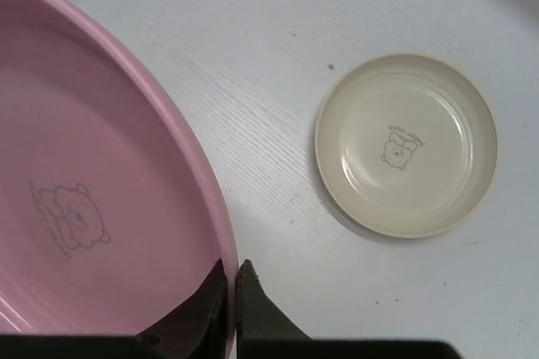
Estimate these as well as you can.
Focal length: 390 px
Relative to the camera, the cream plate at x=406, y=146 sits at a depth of 43 centimeters.
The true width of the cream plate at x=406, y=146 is 20 centimeters.
